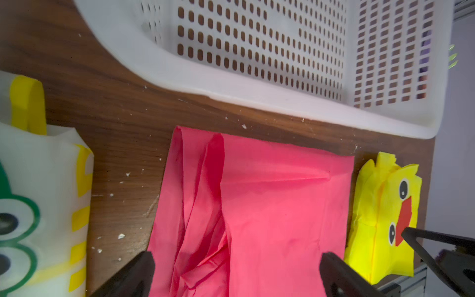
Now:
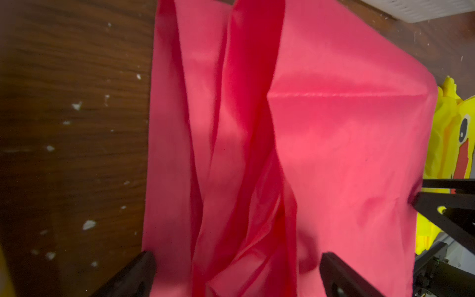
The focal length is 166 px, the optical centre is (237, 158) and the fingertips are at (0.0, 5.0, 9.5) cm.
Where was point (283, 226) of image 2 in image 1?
[227, 250]
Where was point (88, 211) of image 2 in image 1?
[122, 228]
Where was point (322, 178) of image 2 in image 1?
[256, 224]
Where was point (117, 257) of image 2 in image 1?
[132, 256]
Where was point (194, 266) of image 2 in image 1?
[175, 267]
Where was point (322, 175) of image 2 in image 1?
[256, 222]
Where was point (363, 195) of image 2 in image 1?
[286, 237]
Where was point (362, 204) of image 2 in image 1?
[286, 242]
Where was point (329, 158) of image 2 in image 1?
[259, 214]
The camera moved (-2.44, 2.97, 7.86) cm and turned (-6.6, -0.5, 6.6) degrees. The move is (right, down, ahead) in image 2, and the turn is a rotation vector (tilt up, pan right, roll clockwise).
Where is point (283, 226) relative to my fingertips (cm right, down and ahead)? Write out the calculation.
Same point in image 1: (227, 250)
Lens distortion: small
With the camera's turn undone = (227, 250) rotated by (6.6, 0.5, -6.6) degrees = (238, 227)
Parallax in x = 238 - 283 = -45 px
Pixels from centre = 238 - 237 = 1 px
Depth = (focal length * move right - pixels from centre * move ahead) / parallax = (166 * (-2.44) - 1 * 7.86) / (-45) = (-405.04 - 7.86) / (-45) = -412.9 / (-45) = 9.2 cm
Right of the camera ~ 2.5 cm
Down from the camera ~ 3.5 cm
Offset = (right, down, depth) - fingertips = (2.5, 3.5, 9.2) - (0.0, 5.0, 9.5) = (2.5, -1.5, -0.3) cm
Would the fingertips close on that exact spot? maybe
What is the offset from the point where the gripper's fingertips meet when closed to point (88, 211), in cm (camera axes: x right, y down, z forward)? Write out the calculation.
Same point in image 1: (122, 228)
Lens distortion: small
With the camera's turn undone = (122, 228) rotated by (6.6, 0.5, -6.6) degrees = (136, 218)
Parallax in x = 136 - 88 = 48 px
Pixels from centre = 136 - 237 = -101 px
Depth = (focal length * move right - pixels from centre * move ahead) / parallax = (166 * (-2.44) - (-101) * 7.86) / 48 = (-405.04 - (-793.86)) / 48 = 388.82 / 48 = 8.1 cm
Right of the camera ~ -7.3 cm
Down from the camera ~ 2.4 cm
Offset = (right, down, depth) - fingertips = (-7.3, 2.4, 8.1) - (0.0, 5.0, 9.5) = (-7.3, -2.6, -1.4) cm
Would the fingertips close on that exact spot? no
